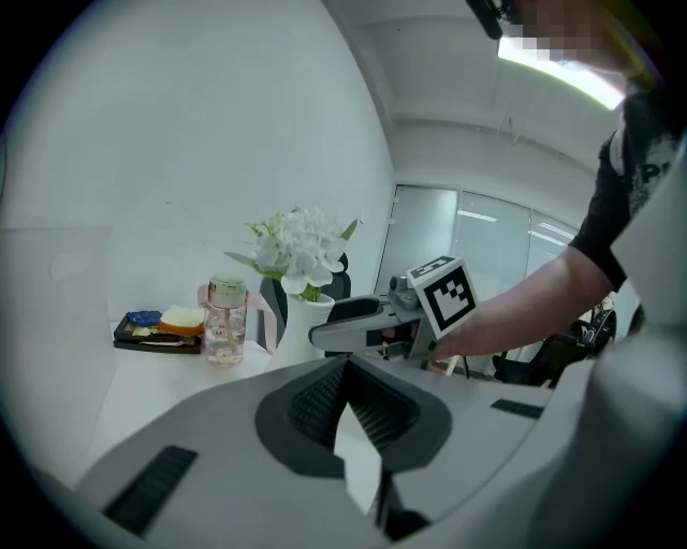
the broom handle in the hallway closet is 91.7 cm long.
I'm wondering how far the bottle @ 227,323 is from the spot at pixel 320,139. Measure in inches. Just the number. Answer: 36.0
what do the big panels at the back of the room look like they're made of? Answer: they look like they're made of glass.
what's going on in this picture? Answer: a person in a dark short-sleeved top is holding a gripper with a black and white marker on it next to a table with some flowers, a drink bottle and a tray of small items.
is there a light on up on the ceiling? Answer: yes, there is
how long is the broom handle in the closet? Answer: the broom handle is 91.7 cm long.
